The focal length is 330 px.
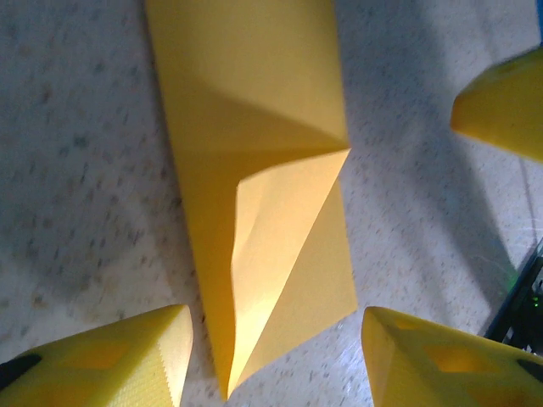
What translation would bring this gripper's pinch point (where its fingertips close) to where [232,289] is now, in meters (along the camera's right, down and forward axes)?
(-0.016, -0.002, 0.029)

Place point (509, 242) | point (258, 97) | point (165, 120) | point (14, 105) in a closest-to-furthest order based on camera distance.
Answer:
point (14, 105)
point (165, 120)
point (258, 97)
point (509, 242)

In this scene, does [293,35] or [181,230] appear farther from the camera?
[293,35]

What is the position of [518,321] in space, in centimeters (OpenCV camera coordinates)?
(25.3, 12.2, 33.5)

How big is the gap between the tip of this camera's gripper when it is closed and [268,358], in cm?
7.2

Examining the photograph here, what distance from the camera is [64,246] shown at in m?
0.105

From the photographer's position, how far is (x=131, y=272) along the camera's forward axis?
0.118 metres

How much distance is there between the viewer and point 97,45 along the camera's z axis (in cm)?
11.2

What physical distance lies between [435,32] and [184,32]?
0.732 ft

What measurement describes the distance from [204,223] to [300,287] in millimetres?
67

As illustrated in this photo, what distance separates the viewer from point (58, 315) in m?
0.104

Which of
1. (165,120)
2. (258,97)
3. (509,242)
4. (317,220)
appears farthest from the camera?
(509,242)

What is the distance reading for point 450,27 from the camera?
0.912ft

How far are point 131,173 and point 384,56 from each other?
0.182 meters

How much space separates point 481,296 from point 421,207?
0.135 meters

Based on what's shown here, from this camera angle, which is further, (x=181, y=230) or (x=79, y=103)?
(x=181, y=230)

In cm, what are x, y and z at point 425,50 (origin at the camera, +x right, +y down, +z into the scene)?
(11.8, -11.7, 25.1)

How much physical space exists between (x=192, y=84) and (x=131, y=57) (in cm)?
2.3

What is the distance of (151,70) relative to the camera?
123 millimetres

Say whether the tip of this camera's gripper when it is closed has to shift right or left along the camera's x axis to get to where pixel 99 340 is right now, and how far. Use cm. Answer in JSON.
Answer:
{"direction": "left", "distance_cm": 3.9}

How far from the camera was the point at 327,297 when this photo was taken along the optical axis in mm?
179

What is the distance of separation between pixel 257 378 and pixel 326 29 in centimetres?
18.4

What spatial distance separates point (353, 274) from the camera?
19.3 cm

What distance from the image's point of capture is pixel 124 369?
2.38 inches

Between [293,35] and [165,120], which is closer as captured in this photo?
[165,120]

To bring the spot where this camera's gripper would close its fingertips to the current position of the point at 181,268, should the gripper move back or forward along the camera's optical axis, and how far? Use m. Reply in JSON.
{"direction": "forward", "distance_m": 0.036}

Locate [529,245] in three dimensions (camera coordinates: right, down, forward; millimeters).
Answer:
(310, 51, 393)
